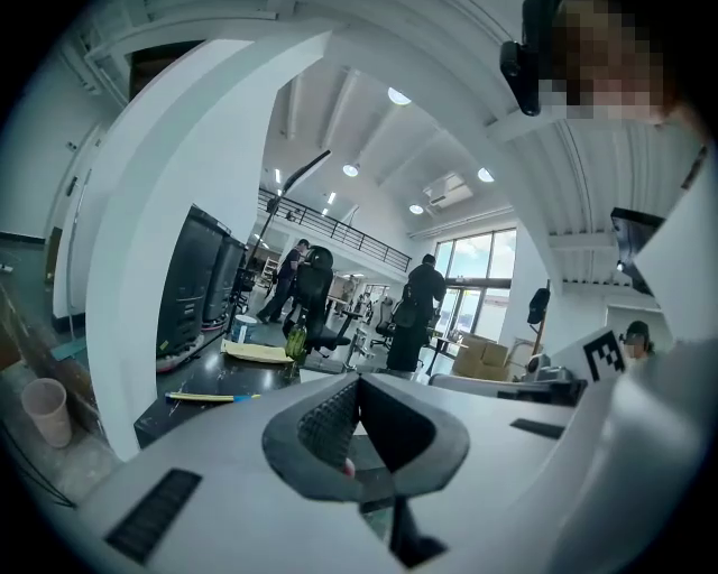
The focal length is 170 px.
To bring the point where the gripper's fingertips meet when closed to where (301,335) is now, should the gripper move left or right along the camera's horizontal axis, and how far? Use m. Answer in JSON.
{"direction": "left", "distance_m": 0.210}

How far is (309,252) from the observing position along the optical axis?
4.418ft

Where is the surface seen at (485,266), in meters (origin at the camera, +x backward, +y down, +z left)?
(-4.451, -0.710, -3.896)

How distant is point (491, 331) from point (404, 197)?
558.6 centimetres

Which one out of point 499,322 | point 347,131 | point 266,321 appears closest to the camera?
point 266,321

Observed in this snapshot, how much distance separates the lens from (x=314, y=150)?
5125mm

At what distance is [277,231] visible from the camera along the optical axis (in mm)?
5698

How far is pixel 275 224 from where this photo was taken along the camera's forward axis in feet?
17.916

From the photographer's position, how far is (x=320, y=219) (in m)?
6.053

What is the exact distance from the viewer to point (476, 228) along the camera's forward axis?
4.489m

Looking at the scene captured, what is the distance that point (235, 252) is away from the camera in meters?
1.590

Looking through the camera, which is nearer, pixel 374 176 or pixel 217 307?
pixel 217 307

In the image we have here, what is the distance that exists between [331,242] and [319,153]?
3512 millimetres

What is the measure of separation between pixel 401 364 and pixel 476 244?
5103 mm

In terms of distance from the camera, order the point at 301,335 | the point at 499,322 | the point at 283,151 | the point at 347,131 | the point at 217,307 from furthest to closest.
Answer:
the point at 283,151 → the point at 347,131 → the point at 499,322 → the point at 217,307 → the point at 301,335

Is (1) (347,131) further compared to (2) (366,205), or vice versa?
(2) (366,205)

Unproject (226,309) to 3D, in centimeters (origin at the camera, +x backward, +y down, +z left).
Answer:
(-174.4, 25.0, 159.5)

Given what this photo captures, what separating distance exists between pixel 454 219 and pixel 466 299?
265.9 cm

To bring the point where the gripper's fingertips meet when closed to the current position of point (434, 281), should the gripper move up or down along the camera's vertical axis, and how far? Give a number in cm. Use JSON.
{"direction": "up", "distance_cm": 14.5}

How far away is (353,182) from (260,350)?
6.825 metres

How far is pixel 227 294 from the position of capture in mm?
1659

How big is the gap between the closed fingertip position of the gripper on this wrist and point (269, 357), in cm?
48.0

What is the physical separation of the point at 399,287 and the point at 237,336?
6284mm

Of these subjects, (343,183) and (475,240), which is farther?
(343,183)

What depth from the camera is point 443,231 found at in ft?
18.410

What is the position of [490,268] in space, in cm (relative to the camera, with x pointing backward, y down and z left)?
(-427.3, -62.4, -395.9)

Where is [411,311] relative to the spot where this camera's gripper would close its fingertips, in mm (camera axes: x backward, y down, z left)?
(-1868, 210, -634)
